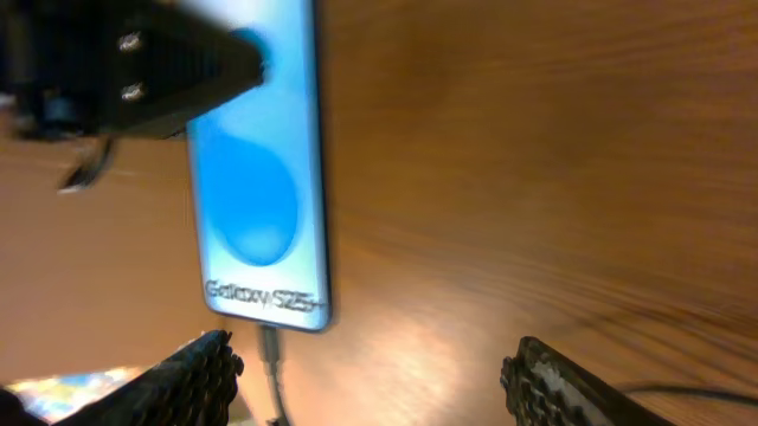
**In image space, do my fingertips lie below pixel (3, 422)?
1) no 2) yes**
1)

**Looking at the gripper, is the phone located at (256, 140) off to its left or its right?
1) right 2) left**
2)

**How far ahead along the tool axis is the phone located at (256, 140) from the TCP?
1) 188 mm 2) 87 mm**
2)

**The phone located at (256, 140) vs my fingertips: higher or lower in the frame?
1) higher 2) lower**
1)

